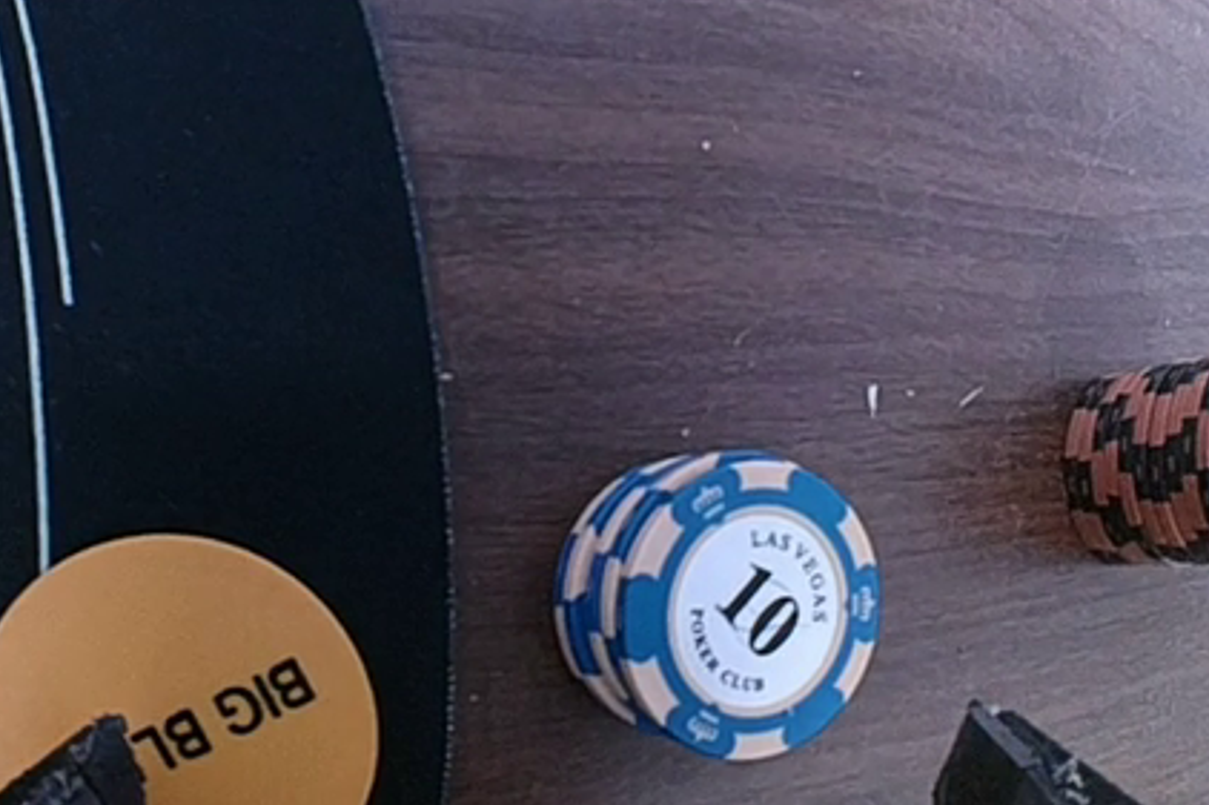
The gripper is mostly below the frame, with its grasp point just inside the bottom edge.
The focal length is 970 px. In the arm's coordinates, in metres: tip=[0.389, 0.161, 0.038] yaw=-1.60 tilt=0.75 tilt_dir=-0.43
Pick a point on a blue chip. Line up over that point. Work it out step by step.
Blue chip: pixel (749, 571)
Spot straight below the gripper: (480, 739)
Offset right in the picture: about 0.031 m
Offset up in the picture: about 0.022 m
Picture right, in the arm's axes = (cos(yaw), sin(yaw)) = (cos(-1.60), sin(-1.60)) = (-0.029, -1.000)
Picture up, in the arm's axes = (-sin(yaw), cos(yaw)) = (1.000, -0.029)
Move = offset right * picture right + offset up * picture up = 0.031 * (-0.029, -1.000) + 0.022 * (1.000, -0.029) = (0.021, -0.032) m
Goal = tip + move = (0.389, 0.161) + (0.021, -0.032) = (0.410, 0.129) m
Length of the move = sqrt(0.021^2 + (-0.032)^2) = 0.038 m
Lined up before moving (within 0.02 m)? 0.038 >= 0.02, so no
